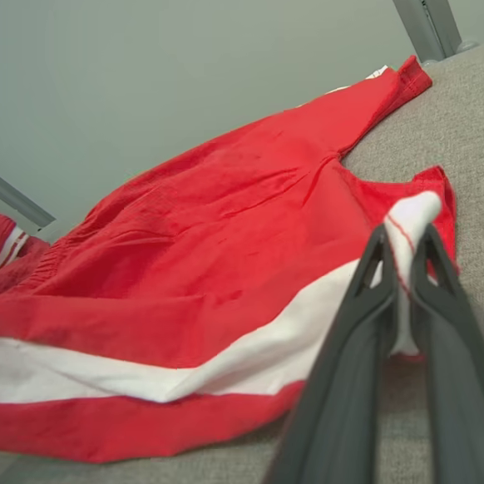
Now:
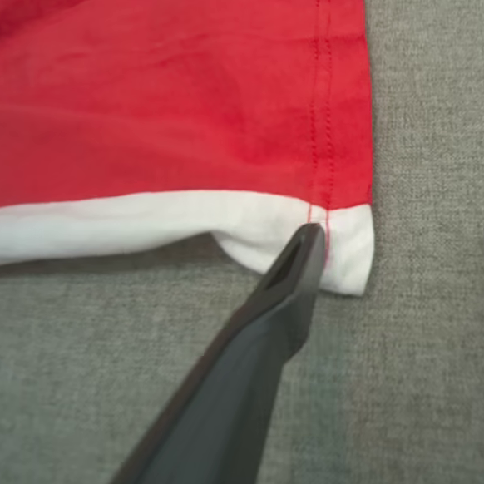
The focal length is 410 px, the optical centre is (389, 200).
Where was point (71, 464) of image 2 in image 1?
out of view
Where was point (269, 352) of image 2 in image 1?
on the gripper
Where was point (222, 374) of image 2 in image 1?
on the gripper
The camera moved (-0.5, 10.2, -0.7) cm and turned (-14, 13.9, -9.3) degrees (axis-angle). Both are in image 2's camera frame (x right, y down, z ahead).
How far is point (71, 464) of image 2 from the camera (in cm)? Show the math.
Match in image 1: out of view, so can't triangulate
Depth ≈ 9.6 cm
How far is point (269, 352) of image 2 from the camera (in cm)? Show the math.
Match in image 1: it moves with the camera, so can't triangulate
Depth ≈ 7.5 cm
